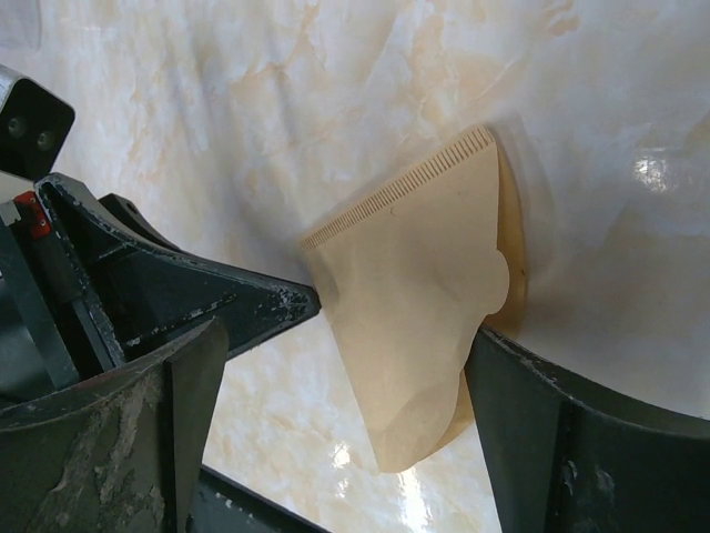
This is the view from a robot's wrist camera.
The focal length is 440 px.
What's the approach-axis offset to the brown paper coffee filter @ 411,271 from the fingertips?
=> 2.7 cm.
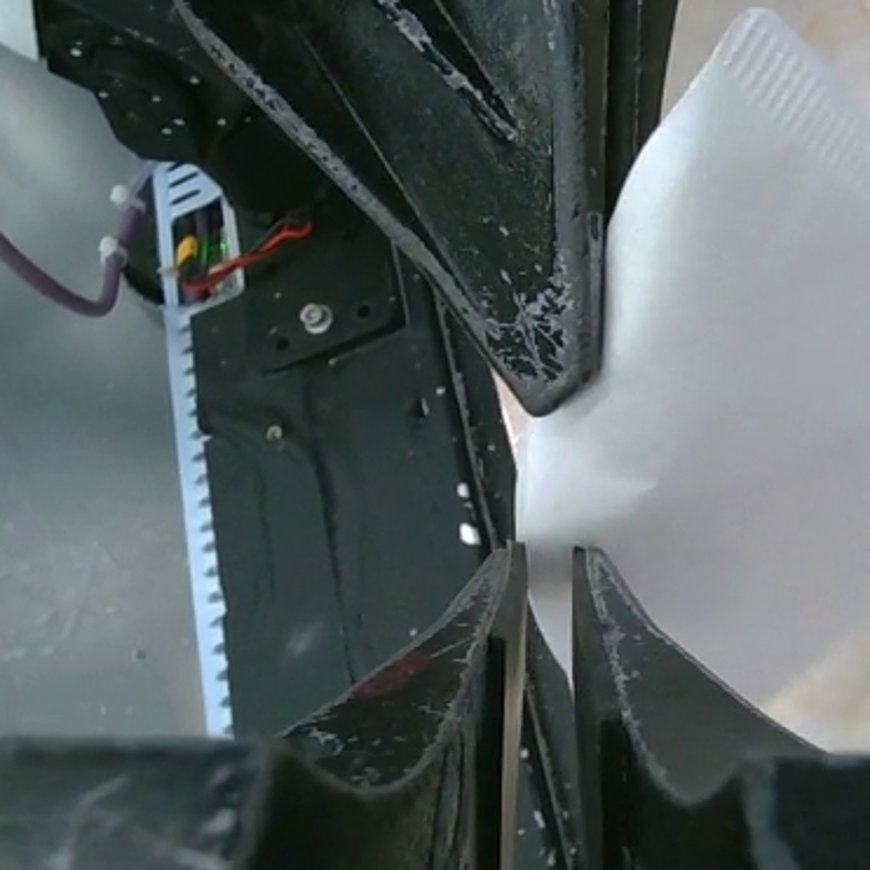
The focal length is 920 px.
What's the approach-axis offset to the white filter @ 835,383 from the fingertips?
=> 0.9 cm.
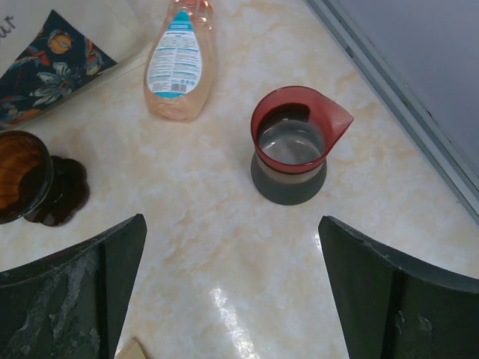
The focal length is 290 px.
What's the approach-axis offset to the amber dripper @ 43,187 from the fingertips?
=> 11.5 cm.
